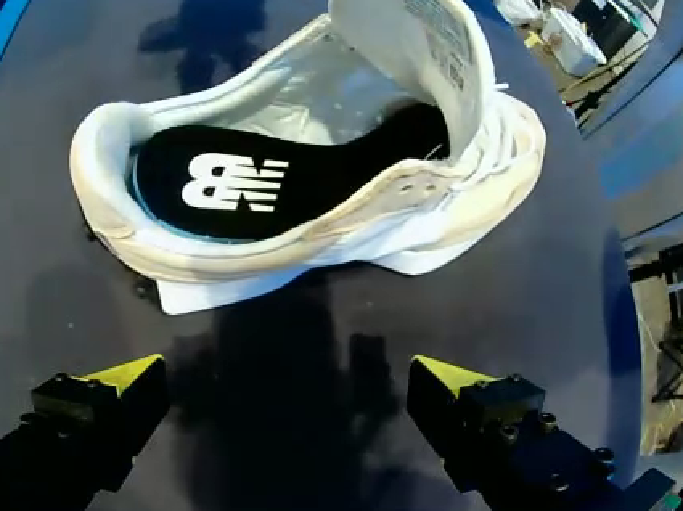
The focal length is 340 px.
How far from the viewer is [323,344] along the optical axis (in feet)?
0.65

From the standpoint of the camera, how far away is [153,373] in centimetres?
8.6

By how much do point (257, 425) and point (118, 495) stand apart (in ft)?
0.38

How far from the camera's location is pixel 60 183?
0.18 meters

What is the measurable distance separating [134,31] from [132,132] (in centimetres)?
23.3

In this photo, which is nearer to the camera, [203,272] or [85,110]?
[203,272]

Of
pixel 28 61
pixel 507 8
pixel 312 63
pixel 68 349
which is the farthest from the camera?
pixel 507 8

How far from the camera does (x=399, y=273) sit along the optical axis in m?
0.22

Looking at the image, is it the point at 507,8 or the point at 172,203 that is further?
the point at 507,8

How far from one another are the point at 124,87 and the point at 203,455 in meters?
0.28

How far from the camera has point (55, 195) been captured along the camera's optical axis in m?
0.18

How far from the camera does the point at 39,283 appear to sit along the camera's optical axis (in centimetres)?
16.6

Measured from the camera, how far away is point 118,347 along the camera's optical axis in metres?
0.17

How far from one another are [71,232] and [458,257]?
0.893ft

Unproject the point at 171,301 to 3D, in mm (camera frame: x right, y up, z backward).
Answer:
(-95, -27, -174)

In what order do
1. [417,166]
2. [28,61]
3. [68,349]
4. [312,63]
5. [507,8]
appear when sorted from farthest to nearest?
1. [507,8]
2. [28,61]
3. [68,349]
4. [312,63]
5. [417,166]

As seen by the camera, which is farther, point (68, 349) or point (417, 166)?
point (68, 349)

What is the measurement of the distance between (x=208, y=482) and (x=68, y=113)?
0.995ft

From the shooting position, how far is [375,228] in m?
0.13

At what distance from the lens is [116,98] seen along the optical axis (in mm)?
209

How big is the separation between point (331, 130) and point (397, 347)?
0.14m

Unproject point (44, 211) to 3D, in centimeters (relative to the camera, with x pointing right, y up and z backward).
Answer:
(-21.6, 2.9, -17.7)

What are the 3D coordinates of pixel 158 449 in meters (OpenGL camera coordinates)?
(-0.106, -0.123, -0.162)
